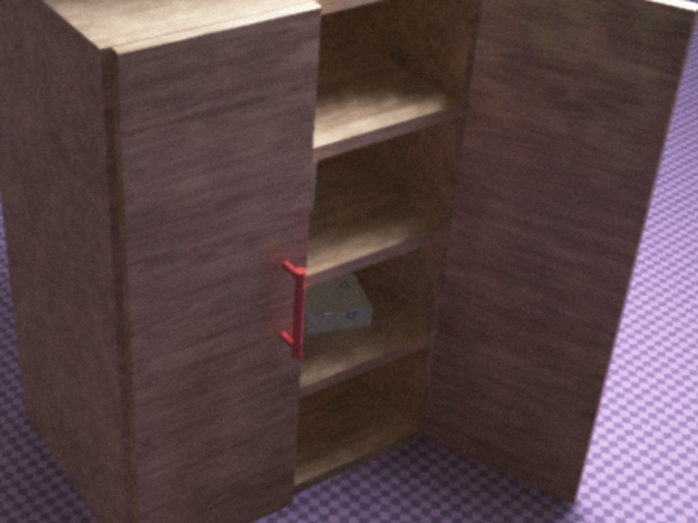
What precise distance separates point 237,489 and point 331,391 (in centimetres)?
28.2

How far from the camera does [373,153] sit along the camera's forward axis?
1486 mm

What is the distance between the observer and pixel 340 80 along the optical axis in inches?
53.12

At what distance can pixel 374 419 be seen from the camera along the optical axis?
5.278ft

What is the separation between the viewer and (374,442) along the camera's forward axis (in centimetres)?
157.1

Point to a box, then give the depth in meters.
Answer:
(335, 305), 1.490 meters

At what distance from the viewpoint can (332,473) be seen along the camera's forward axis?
1531 mm

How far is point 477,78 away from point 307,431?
547 millimetres

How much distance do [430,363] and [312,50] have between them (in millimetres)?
544

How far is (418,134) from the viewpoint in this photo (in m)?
1.40

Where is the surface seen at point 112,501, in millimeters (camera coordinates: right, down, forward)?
(-276, 282, 1361)

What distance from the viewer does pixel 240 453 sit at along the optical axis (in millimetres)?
1375

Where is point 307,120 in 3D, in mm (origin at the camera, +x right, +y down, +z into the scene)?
(-41, -141, 1171)

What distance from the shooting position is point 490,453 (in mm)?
1558
